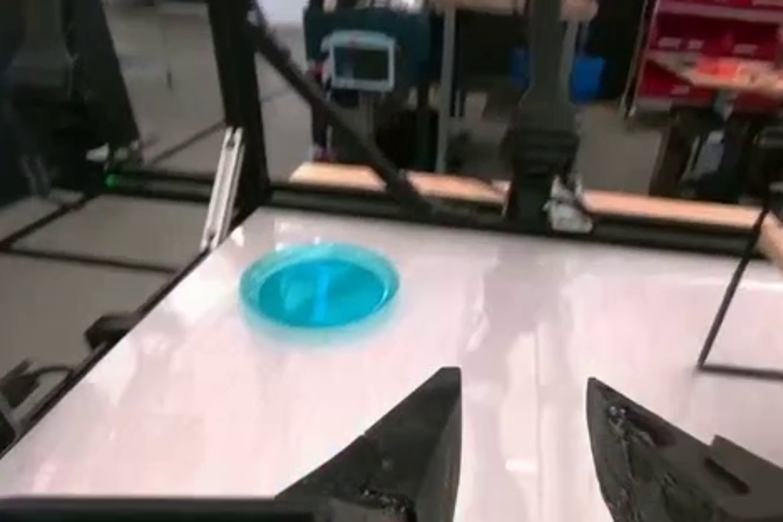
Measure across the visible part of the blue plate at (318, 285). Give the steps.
Physical span ≈ 15.1 cm
Edges: (241, 286), (397, 286)
Span in pixels = 397 − 241 = 156 px
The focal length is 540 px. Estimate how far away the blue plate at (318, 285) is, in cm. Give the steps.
Depth = focal length × physical span / span in pixels = 540 × 15.1 / 156 = 52.3 cm
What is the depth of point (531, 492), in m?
0.370
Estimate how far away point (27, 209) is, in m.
2.400
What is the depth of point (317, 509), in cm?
3.6
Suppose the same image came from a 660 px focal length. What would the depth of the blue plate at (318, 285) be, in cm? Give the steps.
Depth = focal length × physical span / span in pixels = 660 × 15.1 / 156 = 63.9 cm
